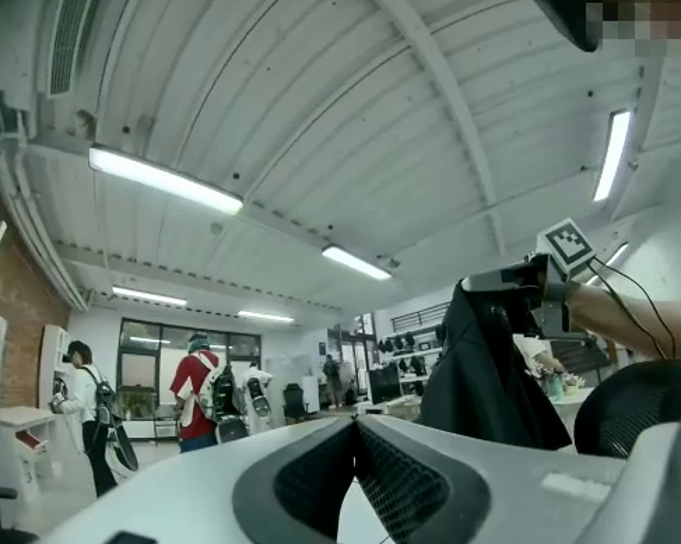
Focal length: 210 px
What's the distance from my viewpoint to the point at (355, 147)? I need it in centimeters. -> 173.3 centimeters.
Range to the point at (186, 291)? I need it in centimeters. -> It's roughly 343.3 centimeters from the lens.
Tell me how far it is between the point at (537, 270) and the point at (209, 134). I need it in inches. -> My estimate is 82.3 inches.
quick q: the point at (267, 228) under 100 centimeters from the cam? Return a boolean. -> false
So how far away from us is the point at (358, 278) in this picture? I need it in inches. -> It's roughly 158.1 inches from the lens.
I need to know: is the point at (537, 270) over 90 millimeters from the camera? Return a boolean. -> true
